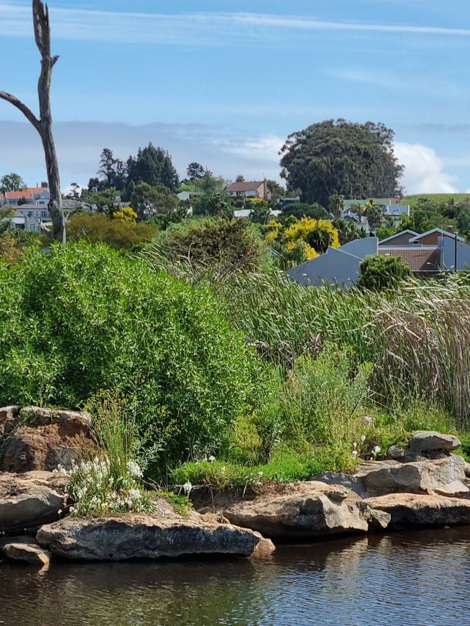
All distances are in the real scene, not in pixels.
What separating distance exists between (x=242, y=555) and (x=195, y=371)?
2344 millimetres

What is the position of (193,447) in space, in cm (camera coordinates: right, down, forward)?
(-48, 157, 1222)

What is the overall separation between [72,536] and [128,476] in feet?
2.96

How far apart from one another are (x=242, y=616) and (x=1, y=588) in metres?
2.29

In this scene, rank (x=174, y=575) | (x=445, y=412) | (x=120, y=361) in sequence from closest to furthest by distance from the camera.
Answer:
(x=174, y=575) → (x=120, y=361) → (x=445, y=412)

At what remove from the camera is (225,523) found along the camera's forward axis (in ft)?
35.3

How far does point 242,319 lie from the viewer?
55.2 feet

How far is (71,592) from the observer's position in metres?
9.21

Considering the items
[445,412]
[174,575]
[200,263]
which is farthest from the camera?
[200,263]

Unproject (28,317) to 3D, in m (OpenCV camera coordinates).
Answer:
(-2.40, 0.05, 12.07)

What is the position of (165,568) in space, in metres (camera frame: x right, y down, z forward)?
(-0.67, 2.46, 10.10)

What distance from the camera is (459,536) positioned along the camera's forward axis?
11696mm

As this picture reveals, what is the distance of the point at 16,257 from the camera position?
42.3 m

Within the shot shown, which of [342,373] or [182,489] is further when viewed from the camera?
[342,373]

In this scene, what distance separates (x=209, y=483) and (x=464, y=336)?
506 cm

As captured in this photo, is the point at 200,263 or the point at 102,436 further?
the point at 200,263

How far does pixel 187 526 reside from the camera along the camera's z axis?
10343 millimetres

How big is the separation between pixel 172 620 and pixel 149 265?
7.62 meters

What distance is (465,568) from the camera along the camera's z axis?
1021cm

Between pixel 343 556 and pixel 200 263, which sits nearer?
pixel 343 556

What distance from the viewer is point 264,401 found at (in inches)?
518

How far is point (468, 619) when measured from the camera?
28.1 feet

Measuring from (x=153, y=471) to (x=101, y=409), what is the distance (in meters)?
1.33
